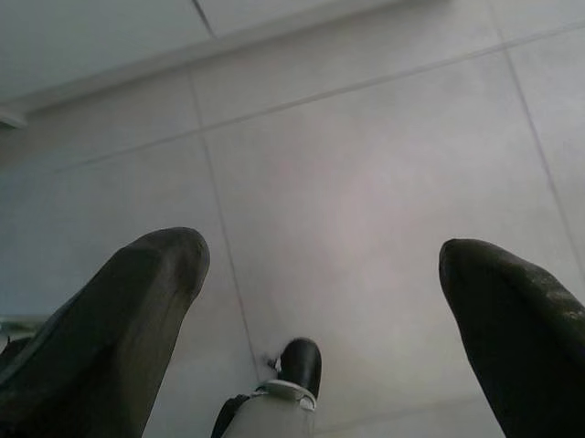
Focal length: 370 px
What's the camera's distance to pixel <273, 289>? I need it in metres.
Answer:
0.638 m
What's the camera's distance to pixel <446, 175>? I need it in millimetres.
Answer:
648 mm
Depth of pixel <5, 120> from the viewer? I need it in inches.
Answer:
30.1 in
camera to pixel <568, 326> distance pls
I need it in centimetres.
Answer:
6.1 cm
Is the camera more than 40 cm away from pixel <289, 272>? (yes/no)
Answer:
yes
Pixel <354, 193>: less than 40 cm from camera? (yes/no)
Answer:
no
